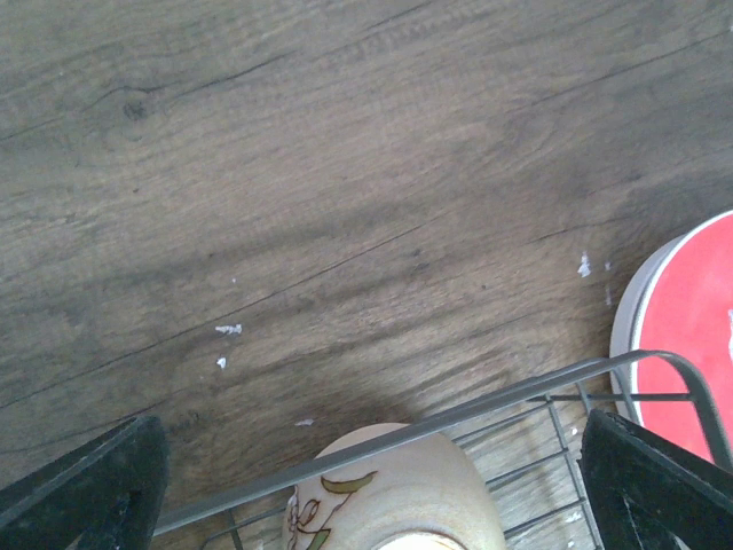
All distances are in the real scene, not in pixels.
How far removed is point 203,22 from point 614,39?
0.286 metres

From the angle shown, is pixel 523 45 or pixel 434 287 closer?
pixel 434 287

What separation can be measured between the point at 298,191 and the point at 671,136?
270mm

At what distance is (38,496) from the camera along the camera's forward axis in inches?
2.41

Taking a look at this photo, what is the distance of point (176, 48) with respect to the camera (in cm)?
27.7

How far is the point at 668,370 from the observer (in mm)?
273

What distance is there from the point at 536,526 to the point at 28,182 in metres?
0.370

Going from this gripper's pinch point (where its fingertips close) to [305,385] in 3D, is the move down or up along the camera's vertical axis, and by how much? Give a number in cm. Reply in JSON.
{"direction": "down", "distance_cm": 2.9}

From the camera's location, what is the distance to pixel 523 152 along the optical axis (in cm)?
30.3

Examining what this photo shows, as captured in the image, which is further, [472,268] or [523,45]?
[523,45]

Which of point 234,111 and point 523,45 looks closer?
point 234,111

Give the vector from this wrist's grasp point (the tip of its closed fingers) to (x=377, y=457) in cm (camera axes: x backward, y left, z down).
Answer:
(-11.7, -0.2, 5.0)

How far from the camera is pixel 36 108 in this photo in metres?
0.262

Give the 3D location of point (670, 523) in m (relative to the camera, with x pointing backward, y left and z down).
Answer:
(-0.068, -0.046, 0.037)

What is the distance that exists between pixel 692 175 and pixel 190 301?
35.4 centimetres

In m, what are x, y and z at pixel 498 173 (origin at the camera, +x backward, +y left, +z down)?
(-0.299, -0.085, -0.070)

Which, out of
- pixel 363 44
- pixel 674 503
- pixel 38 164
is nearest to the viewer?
pixel 674 503

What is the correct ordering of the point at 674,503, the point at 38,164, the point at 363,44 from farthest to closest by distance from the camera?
the point at 363,44, the point at 38,164, the point at 674,503

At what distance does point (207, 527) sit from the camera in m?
0.253

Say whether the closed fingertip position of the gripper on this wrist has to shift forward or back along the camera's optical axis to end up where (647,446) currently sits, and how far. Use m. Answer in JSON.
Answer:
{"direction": "back", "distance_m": 0.021}

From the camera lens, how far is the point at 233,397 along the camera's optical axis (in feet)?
0.858

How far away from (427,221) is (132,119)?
191 mm

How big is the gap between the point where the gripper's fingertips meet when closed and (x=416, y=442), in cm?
13.9

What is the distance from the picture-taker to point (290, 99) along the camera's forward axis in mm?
284

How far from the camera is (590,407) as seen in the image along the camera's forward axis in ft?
0.956

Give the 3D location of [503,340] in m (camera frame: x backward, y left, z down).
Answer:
(-0.288, -0.085, 0.040)

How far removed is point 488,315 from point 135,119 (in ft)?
0.818
